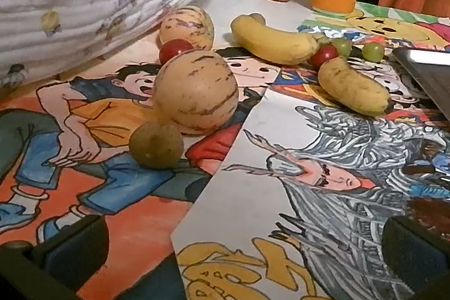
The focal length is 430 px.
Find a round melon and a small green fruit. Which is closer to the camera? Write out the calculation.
Round melon: pixel (196, 91), depth ≈ 24.5 cm
Small green fruit: pixel (156, 143), depth ≈ 21.8 cm
Depths: 21.8 < 24.5
Closer: small green fruit
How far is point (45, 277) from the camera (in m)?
0.077
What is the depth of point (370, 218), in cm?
20.3
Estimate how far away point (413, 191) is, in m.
0.227
